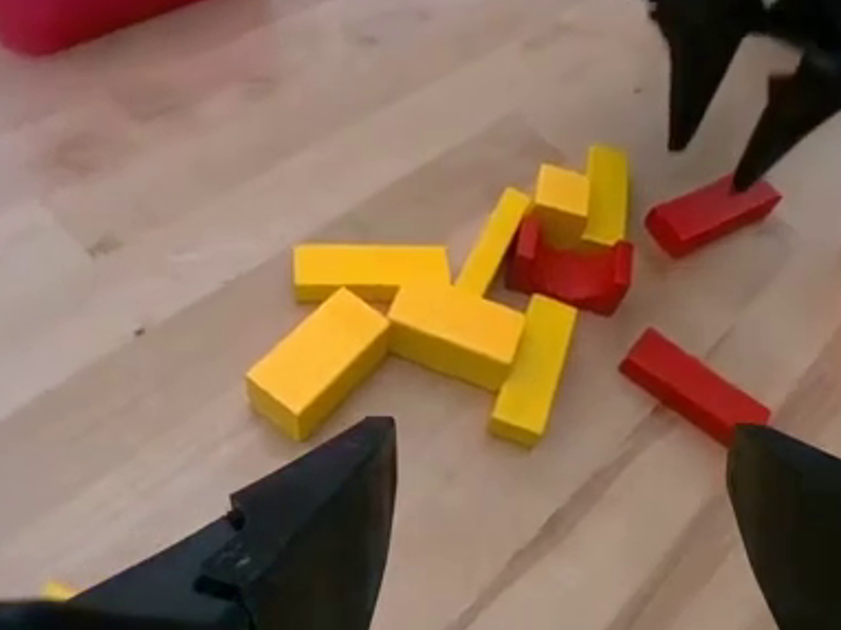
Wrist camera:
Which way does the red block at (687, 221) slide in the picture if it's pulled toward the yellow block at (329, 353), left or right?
Left
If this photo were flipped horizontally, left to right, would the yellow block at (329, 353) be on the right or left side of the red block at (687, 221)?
Right
